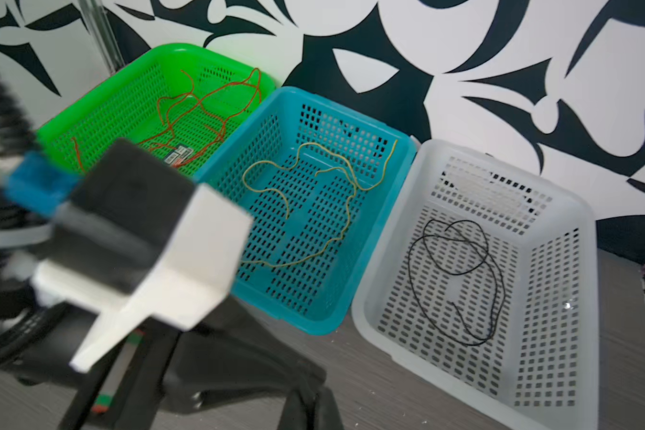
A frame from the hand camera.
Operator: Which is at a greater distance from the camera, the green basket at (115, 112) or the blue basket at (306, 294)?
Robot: Between the green basket at (115, 112) and the blue basket at (306, 294), the one lying at greater depth is the green basket.
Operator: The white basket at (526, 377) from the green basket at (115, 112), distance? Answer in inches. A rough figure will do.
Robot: A straight line from the white basket at (526, 377) to the green basket at (115, 112) would be 29 in long.
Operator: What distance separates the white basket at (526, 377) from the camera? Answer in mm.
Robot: Relative to the camera, the white basket at (526, 377) sits at a depth of 422 mm.
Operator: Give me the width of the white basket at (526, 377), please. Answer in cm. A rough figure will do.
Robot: The real-world width of the white basket at (526, 377) is close to 28 cm.
